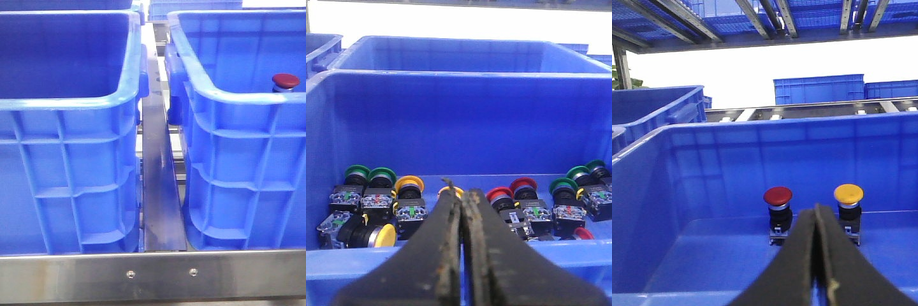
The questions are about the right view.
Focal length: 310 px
The red button @ (x=777, y=198) has a width of 1.5 inches.
From the lens, the red button @ (x=777, y=198) is about 16.6 inches away.
